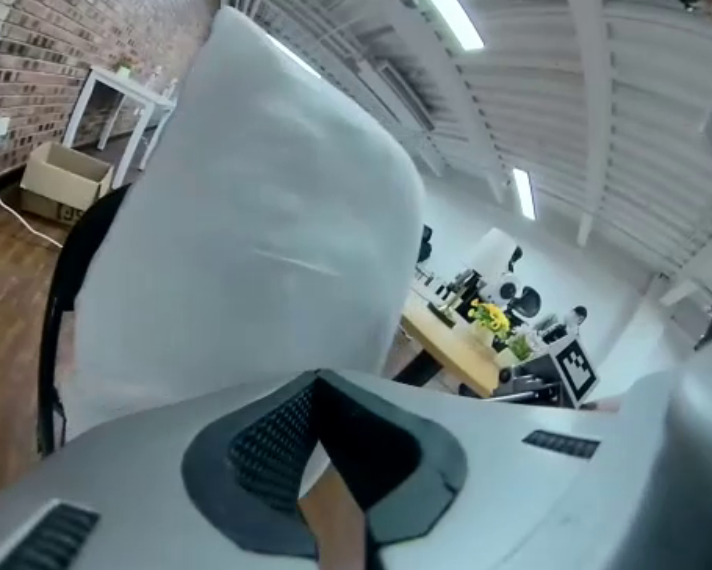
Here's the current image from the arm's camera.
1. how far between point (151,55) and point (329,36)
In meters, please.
2.36 metres
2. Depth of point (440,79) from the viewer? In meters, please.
2.08 metres
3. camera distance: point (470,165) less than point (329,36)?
No
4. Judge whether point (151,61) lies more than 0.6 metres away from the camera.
Yes
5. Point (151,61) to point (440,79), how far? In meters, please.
3.27 metres
